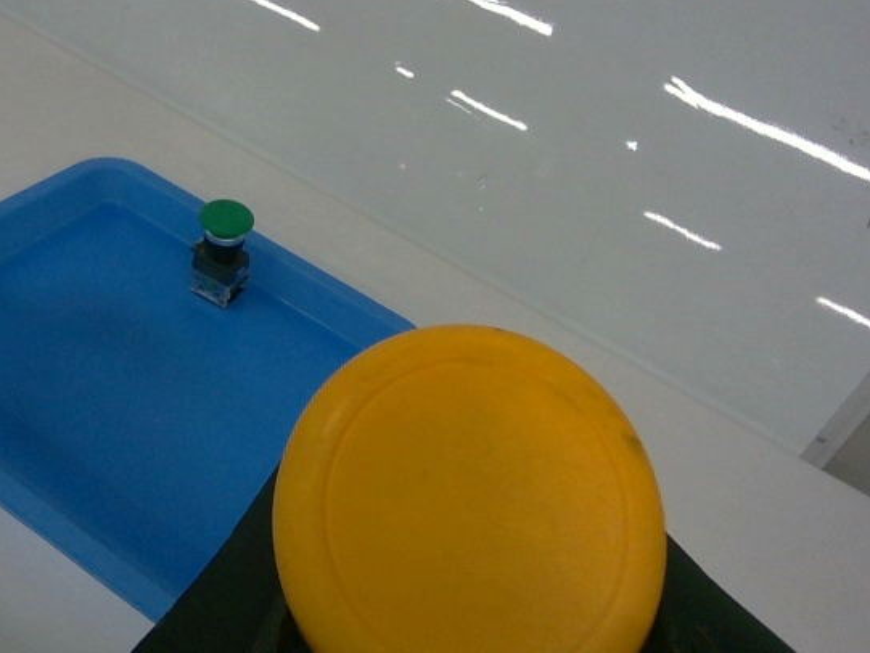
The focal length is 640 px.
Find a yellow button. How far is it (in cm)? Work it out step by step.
Location: (471, 501)
Opposite edges: (275, 488), (658, 488)
Size in the image = 658 - 275 = 383 px
True size: about 3.9 cm
Depth = focal length * true size / size in the image = 640 * 3.9 / 383 = 6.5 cm
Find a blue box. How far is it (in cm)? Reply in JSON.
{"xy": [21, 365], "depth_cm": 40.5}
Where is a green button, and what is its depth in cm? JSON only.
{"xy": [225, 242], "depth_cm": 44.0}
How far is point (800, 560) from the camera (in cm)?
46.1
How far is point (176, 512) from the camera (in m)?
0.361
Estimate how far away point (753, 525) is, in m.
0.474
